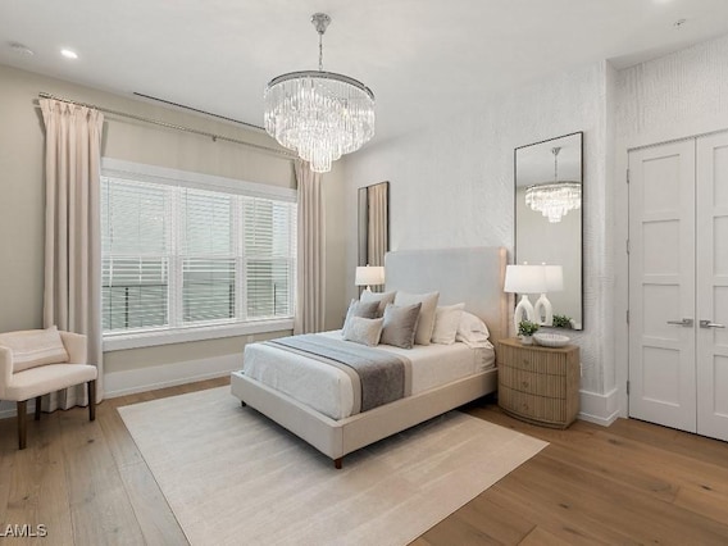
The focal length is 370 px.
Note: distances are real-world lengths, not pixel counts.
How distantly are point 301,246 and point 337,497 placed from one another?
138 inches

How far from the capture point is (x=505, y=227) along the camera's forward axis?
3.86m

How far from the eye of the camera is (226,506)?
205 centimetres

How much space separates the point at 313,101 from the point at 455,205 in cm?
231

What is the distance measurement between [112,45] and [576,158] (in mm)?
4003

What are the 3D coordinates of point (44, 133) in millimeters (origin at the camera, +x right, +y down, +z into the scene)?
(-2966, -1290, 3483)

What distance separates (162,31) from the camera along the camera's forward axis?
9.20 feet

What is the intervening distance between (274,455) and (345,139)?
2.33 metres

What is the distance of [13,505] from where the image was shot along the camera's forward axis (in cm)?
205

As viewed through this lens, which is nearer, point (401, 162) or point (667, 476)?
point (667, 476)

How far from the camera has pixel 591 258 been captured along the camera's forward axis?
10.6 feet

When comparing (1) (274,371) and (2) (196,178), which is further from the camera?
(2) (196,178)

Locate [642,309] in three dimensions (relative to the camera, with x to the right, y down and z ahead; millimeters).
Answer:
(2414, 317, 3196)

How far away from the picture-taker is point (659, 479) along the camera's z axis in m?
2.30

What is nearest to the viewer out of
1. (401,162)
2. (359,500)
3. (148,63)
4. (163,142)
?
(359,500)

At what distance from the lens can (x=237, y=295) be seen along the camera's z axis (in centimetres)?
477

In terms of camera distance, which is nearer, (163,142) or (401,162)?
(163,142)

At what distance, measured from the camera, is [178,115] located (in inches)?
168

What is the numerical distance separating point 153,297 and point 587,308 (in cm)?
443

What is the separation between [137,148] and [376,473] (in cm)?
397

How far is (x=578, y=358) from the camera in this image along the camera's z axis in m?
3.16

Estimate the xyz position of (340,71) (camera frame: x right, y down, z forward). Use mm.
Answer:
(-212, -1805, 3329)

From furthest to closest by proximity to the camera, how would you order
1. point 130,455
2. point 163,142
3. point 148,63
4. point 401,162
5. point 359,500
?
point 401,162 → point 163,142 → point 148,63 → point 130,455 → point 359,500
